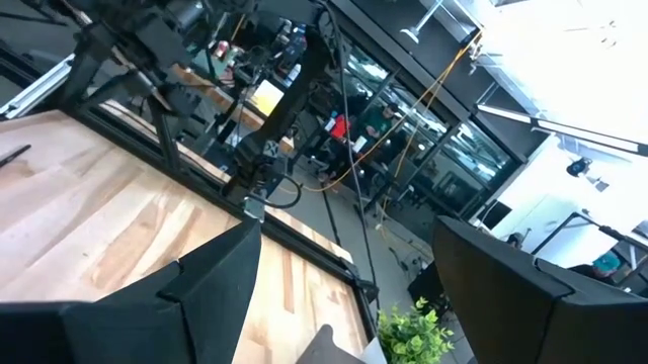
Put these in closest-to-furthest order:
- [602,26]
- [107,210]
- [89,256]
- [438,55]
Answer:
[89,256] → [107,210] → [602,26] → [438,55]

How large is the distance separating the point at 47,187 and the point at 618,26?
3.91 m

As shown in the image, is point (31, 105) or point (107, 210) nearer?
point (107, 210)

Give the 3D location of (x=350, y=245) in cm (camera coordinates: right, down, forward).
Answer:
(31.0, 69.7, 355.3)

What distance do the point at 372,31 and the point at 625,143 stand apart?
2935mm

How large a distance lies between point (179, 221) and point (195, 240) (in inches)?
1.81

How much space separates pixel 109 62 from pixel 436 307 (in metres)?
3.57

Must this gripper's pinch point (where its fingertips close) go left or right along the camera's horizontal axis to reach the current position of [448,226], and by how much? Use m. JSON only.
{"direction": "right", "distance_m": 0.026}

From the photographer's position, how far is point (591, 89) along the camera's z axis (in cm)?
336.0

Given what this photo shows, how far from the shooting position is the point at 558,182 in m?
3.90

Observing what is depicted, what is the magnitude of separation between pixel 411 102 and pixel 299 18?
4.08 meters

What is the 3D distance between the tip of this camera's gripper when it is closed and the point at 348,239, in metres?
3.65

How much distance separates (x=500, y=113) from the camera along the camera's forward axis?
434.4 centimetres

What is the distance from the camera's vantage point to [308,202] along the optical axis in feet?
12.49

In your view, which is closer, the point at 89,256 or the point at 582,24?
the point at 89,256

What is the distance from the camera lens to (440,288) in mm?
3319

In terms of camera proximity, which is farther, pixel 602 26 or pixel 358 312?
pixel 602 26

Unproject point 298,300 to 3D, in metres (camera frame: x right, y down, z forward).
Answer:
(-0.045, 0.226, 0.618)

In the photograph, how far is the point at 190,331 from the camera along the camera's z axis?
0.06 meters

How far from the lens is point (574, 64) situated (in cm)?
332.3

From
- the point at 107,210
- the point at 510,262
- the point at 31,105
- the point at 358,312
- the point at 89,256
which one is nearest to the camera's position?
the point at 510,262

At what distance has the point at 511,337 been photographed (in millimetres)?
69

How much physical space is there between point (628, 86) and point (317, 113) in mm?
3178

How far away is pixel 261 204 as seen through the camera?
77.6 centimetres

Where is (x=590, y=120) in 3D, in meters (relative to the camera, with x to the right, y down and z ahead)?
(3.005, -0.668, 3.636)

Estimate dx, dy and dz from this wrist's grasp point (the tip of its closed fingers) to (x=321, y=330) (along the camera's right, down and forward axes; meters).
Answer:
(-0.011, 0.198, 0.366)

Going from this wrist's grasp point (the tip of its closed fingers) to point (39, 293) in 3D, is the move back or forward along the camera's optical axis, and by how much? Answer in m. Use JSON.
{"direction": "forward", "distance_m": 0.217}
